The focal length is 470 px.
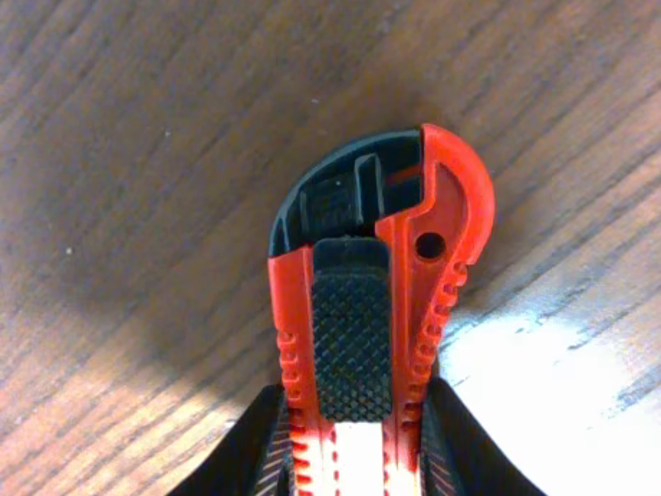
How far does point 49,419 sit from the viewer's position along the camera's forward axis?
108 mm

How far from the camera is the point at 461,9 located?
0.072 meters

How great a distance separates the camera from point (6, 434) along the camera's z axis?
0.364 ft

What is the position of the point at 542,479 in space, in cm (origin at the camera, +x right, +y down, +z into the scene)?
(4.7, 5.1, 10.0)

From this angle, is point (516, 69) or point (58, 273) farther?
point (58, 273)

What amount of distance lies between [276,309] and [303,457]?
29mm

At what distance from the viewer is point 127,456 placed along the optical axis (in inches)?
4.31

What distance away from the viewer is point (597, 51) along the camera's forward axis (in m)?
0.072

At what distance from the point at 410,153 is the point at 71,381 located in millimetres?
87

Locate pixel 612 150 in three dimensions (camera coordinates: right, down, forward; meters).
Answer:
(0.048, -0.017, 0.076)

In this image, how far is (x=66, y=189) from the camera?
0.294 ft

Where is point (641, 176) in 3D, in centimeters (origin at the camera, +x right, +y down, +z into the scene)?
(5.4, -1.3, 7.7)

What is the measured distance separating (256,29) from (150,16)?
0.018 meters

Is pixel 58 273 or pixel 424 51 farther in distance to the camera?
pixel 58 273

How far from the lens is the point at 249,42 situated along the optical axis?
7.7 centimetres

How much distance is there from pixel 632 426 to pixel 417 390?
0.050 meters

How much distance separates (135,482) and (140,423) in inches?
0.69

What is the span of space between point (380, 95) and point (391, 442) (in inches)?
2.42

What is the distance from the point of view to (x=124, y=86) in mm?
82

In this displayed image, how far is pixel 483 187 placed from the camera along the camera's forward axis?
0.245 feet
